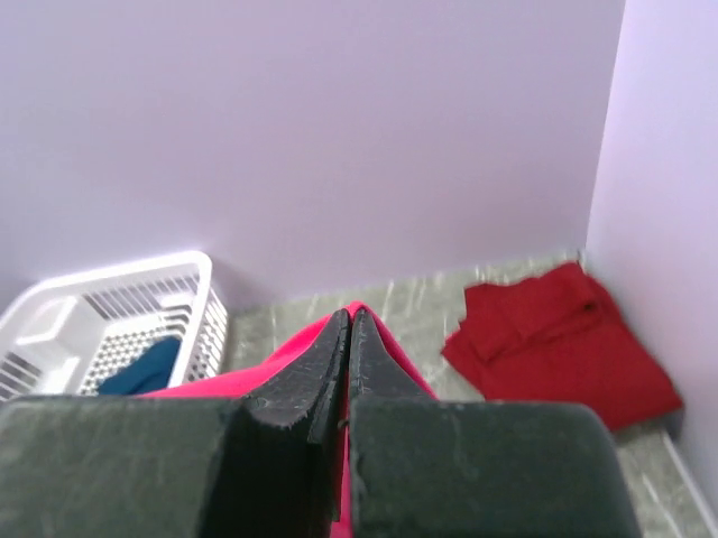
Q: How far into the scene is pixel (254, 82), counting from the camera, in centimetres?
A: ~59.4 centimetres
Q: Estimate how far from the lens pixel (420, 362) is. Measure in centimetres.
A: ~71.8 centimetres
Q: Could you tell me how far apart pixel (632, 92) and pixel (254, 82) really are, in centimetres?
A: ~49.3 centimetres
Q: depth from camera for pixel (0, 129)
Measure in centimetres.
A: ~63.5 centimetres
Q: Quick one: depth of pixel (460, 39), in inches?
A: ~22.1 inches
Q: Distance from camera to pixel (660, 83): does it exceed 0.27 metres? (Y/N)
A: Y
